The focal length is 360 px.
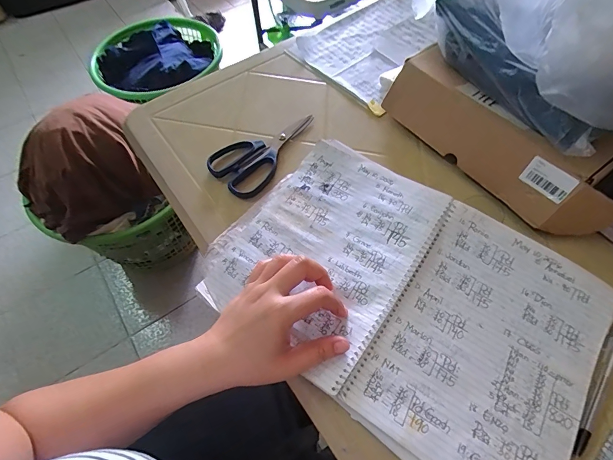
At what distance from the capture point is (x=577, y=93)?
330 mm

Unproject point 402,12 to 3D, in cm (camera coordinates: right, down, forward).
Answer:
(17.6, -39.9, 65.3)

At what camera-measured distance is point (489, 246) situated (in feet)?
1.263

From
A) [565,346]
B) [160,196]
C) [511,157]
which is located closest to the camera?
[565,346]

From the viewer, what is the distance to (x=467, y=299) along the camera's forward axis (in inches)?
14.38

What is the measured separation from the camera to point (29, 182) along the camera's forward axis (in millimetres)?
807

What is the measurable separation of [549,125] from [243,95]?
40.3cm

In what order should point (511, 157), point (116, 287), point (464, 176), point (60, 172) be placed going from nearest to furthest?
point (511, 157)
point (464, 176)
point (60, 172)
point (116, 287)

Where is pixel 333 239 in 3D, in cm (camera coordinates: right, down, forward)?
(3.0, 1.1, 40.3)

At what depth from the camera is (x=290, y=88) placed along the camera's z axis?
0.554 m

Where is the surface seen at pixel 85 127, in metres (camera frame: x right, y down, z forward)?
(-0.480, -0.221, 0.770)

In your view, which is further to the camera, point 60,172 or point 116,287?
point 116,287

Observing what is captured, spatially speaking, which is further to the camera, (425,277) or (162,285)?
(162,285)

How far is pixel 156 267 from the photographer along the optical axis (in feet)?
3.633

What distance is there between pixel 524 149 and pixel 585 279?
15.1 centimetres

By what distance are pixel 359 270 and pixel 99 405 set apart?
0.278 meters

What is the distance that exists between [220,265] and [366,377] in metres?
0.193

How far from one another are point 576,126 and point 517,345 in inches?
8.84

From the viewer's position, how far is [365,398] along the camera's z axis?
32.1cm

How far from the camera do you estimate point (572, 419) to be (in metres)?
0.311

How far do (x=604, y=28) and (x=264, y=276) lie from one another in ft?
1.170

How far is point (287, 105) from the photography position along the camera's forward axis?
1.739 ft

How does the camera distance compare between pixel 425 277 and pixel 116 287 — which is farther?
pixel 116 287
